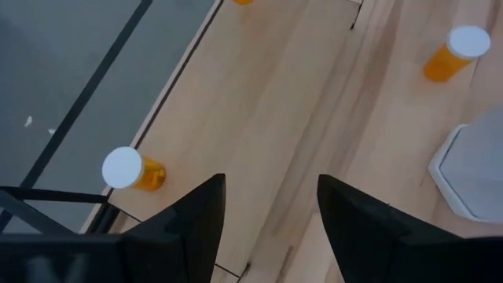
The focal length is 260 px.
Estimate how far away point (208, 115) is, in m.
0.35
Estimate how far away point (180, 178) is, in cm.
32.6
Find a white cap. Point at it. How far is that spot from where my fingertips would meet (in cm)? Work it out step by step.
Where the fingertips would meet: pixel (276, 188), depth ≈ 11.0 cm
White cap: pixel (122, 163), depth ≈ 26.7 cm
Ahead = object depth - fingertip depth = 26.7 - 11.0 = 15.7 cm
Right of the fingertips ≈ -14.8 cm
Down from the fingertips ≈ 0.2 cm
Total distance = sqrt(ahead^2 + right^2 + down^2) = sqrt(15.7^2 + (-14.8)^2 + 0.2^2) = 21.6 cm
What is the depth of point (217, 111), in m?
0.35
